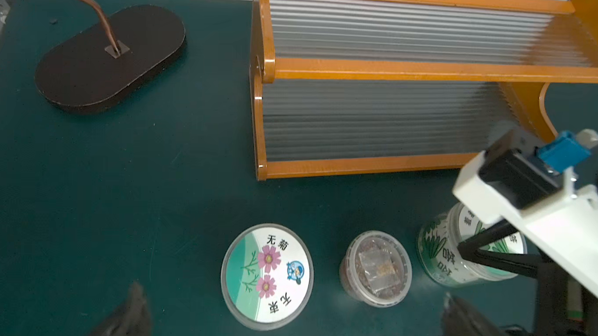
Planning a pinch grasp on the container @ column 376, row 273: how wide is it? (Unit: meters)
around 0.073 meters
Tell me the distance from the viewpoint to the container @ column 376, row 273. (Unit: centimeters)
around 30.6 centimeters
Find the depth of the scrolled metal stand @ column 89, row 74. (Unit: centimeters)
around 40.9 centimeters
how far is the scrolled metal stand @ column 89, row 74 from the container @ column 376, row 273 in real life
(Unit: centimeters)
around 44.0 centimeters
